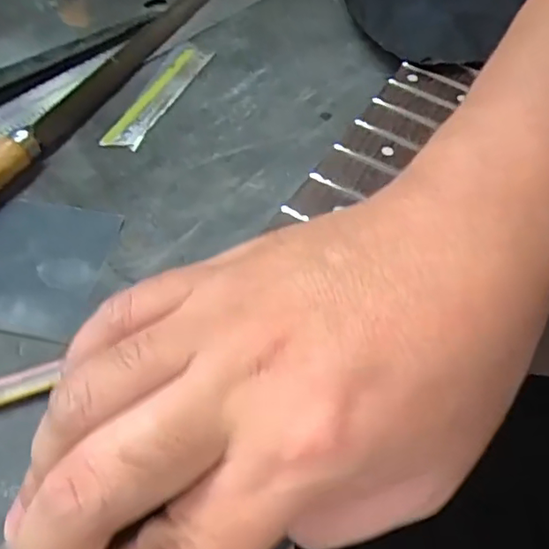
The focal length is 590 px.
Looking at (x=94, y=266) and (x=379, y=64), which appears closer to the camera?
(x=94, y=266)

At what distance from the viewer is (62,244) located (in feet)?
0.898

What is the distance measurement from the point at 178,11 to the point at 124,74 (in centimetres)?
8.8

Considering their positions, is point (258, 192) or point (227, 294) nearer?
point (227, 294)

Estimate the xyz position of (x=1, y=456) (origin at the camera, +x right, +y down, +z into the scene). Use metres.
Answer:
(-0.100, 0.067, 0.216)

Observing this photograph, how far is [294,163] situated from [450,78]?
9.8cm

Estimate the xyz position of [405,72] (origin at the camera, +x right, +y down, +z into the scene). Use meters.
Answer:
(0.072, -0.111, 0.325)

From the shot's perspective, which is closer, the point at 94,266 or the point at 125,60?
the point at 94,266

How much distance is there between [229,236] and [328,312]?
0.457 feet

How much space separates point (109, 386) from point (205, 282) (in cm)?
4.2

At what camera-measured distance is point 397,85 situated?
31.8cm

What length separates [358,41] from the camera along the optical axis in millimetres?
387

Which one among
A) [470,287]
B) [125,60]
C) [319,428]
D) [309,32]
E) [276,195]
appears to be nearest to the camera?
[319,428]

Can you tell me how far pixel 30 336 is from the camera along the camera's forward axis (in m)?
0.244

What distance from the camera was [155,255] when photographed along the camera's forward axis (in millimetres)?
276

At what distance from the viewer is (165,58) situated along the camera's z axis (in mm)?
367

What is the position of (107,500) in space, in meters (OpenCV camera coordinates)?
(-0.038, 0.051, 0.133)

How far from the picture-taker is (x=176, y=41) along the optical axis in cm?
37.6

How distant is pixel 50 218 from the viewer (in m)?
0.283

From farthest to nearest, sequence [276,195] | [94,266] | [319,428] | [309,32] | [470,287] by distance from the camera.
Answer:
[309,32] → [276,195] → [94,266] → [470,287] → [319,428]

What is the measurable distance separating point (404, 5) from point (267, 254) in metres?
0.268

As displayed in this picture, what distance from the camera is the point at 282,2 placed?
1.353ft

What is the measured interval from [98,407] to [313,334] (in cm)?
5.6
